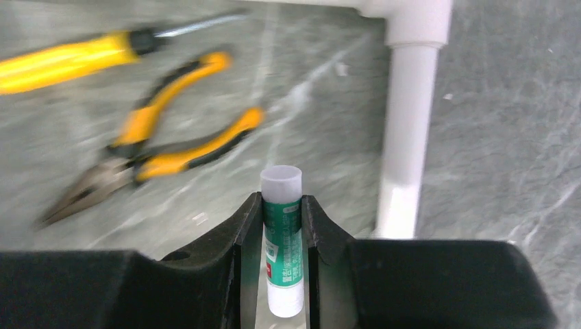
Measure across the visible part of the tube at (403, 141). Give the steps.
Physical size ≈ 2.5 cm
Edges: (384, 139), (426, 144)
Size in pixels = √((426 − 384)² + (144 − 139)²) = 42 px
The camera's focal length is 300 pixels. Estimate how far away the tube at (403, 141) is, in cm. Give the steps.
Distance = focal length × physical size ÷ size in pixels = 300 × 2.5 ÷ 42 = 17.9 cm
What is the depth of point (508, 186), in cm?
22.4
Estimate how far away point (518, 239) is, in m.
0.24
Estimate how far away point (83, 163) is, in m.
0.19
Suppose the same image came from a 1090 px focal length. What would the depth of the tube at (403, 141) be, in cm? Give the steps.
Distance = focal length × physical size ÷ size in pixels = 1090 × 2.5 ÷ 42 = 64.9 cm
